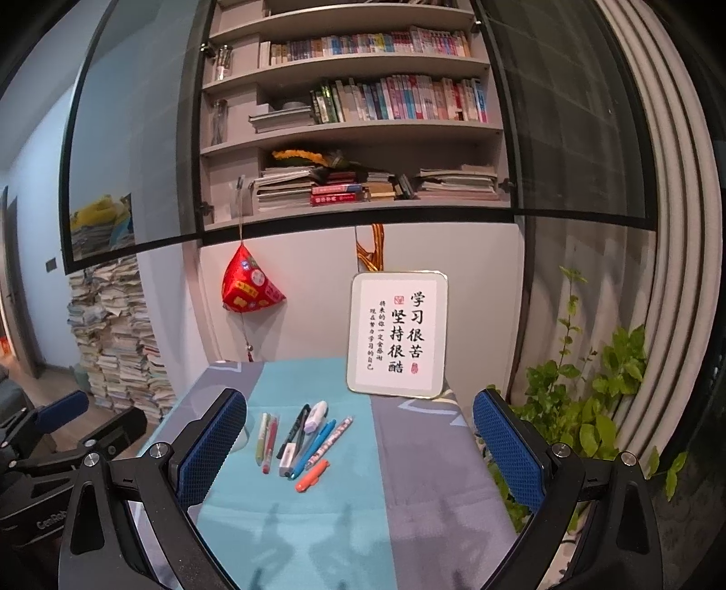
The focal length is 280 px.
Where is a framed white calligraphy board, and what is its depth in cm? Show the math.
Pixel: (397, 336)
Endpoints: (394, 395), (401, 272)
Size in the image = sqrt((401 - 394)^2 + (395 - 272)^2) = 123 px
True size ≈ 24.1 cm
Distance from the camera = focal length * true size / size in the image = 280 * 24.1 / 123 = 54.9 cm
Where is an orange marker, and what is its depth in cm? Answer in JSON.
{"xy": [311, 478], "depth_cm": 33.3}
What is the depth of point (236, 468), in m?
0.352
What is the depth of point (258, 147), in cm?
78.2
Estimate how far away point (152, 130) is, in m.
0.585
